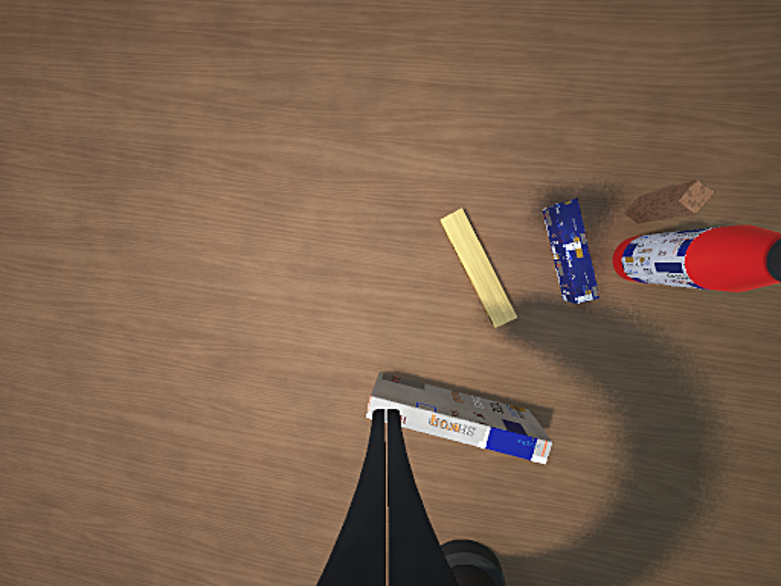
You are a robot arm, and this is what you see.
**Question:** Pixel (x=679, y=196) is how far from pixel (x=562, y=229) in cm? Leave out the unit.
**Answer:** 9

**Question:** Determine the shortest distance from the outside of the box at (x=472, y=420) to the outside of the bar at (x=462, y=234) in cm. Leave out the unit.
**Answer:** 9

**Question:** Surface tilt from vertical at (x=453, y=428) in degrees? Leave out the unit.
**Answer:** 90

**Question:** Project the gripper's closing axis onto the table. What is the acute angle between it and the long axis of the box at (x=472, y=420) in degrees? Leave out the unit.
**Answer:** 12

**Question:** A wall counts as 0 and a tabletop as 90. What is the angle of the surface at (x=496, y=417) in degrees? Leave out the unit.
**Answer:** 0

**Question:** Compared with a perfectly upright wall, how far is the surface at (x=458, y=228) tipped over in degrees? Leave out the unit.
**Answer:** 90

